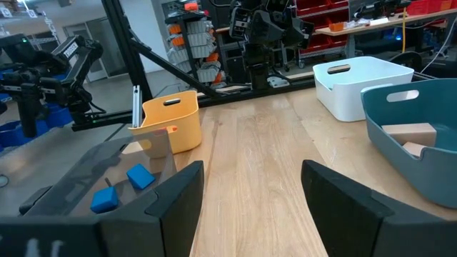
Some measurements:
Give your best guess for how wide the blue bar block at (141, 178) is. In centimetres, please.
3.9 cm
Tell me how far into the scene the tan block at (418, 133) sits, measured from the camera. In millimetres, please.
310 mm
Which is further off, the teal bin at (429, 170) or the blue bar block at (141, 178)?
The blue bar block
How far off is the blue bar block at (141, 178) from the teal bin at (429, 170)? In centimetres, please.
37.7 cm
